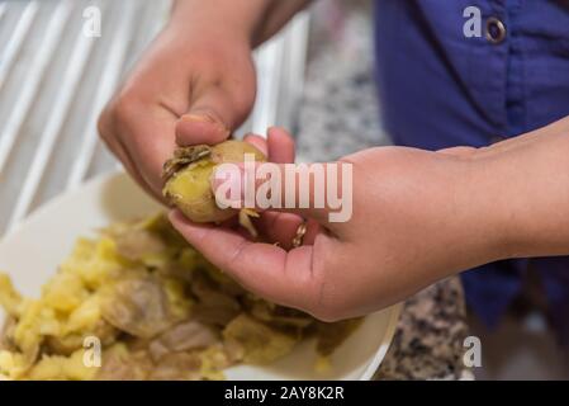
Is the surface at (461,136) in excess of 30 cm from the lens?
Yes
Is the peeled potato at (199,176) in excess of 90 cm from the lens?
No
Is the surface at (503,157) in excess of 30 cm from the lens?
Yes
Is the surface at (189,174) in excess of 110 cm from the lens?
No
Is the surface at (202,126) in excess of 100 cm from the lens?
No
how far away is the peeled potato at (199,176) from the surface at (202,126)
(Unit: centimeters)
2.3 cm
